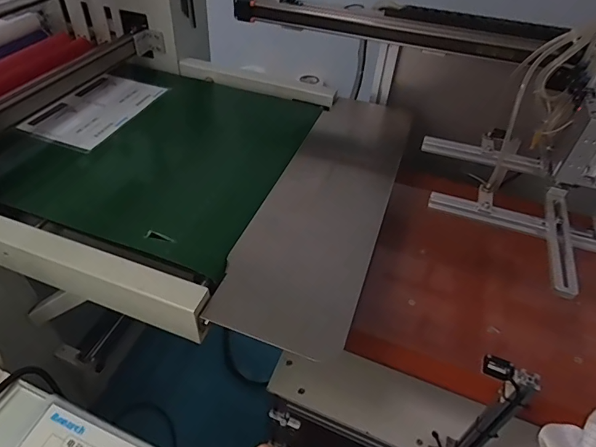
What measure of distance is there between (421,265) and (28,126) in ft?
3.044

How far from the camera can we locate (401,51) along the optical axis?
2.878ft

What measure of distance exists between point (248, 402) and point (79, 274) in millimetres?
858

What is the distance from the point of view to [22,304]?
2.802ft

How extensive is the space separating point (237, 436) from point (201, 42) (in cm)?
114.2

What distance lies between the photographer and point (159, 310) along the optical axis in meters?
0.534

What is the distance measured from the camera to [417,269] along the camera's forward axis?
1.013 metres

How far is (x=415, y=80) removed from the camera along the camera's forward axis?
0.932m

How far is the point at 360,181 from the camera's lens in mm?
1125

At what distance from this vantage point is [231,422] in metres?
1.245

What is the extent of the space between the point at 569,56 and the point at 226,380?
1.146 metres

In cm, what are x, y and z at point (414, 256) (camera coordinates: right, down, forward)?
(28.3, 7.8, 103.0)

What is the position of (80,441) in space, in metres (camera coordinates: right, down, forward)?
(-0.215, 0.214, 0.409)

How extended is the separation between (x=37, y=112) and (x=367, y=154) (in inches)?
30.75

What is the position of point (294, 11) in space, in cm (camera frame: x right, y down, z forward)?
(-0.8, -46.9, 88.1)

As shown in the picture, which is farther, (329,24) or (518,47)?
(329,24)

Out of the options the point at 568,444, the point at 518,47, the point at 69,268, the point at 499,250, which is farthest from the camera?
the point at 499,250

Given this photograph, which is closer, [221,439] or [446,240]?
[446,240]

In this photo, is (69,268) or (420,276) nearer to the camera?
(69,268)

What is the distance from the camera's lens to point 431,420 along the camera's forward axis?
783mm

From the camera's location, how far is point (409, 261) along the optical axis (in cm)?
102.2

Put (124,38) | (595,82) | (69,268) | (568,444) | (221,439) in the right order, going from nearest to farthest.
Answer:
(568,444)
(69,268)
(595,82)
(124,38)
(221,439)

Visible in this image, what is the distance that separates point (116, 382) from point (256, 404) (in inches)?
16.08
